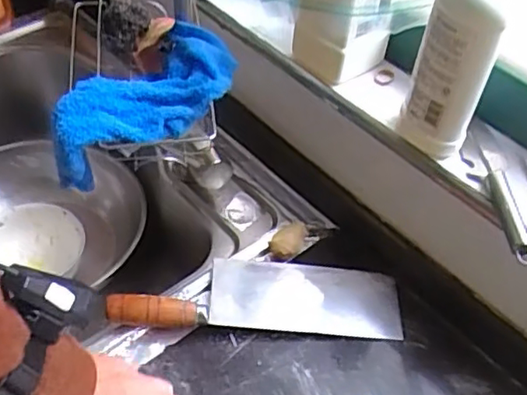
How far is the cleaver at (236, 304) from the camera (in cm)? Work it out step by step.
Opposite edges: (107, 297), (399, 312)
Actual span ≈ 31.3 cm
Apparent span = √((399 - 107)² + (312 - 297)²) = 292 px
Focal length ≈ 610 px
Distance = focal length × actual span / apparent span = 610 × 31.3 / 292 = 65.4 cm
